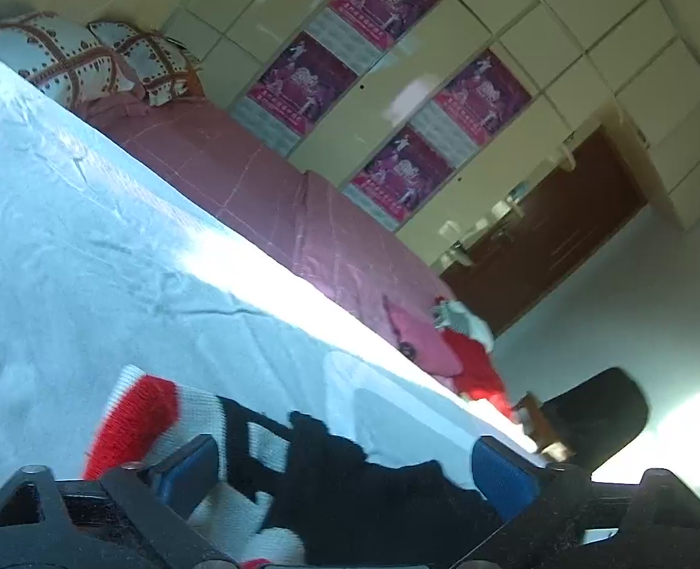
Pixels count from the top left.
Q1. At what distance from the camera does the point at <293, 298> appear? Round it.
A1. 35 cm

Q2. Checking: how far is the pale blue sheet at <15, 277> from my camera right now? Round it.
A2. 17 cm

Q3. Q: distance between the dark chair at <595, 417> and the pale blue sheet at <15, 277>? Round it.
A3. 289 cm

